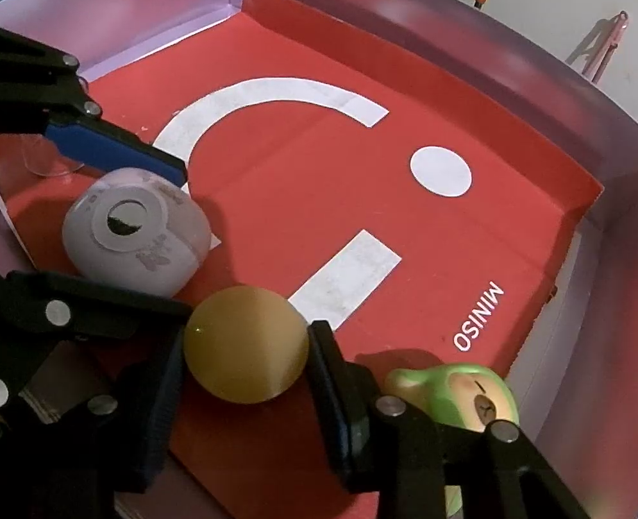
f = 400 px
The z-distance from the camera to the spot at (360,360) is 134 millimetres.
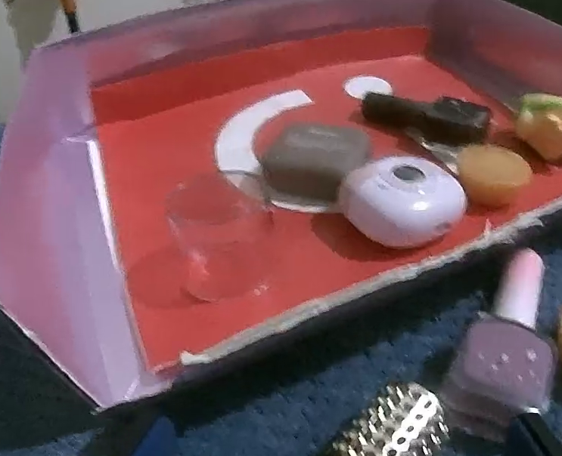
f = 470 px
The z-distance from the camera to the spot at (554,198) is 214 millimetres.
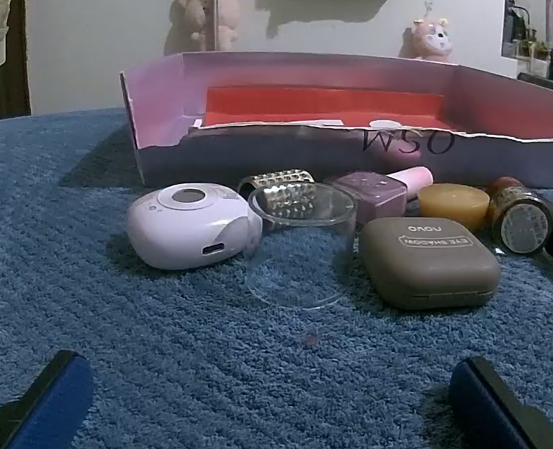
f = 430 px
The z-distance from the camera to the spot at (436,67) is 444 millimetres.
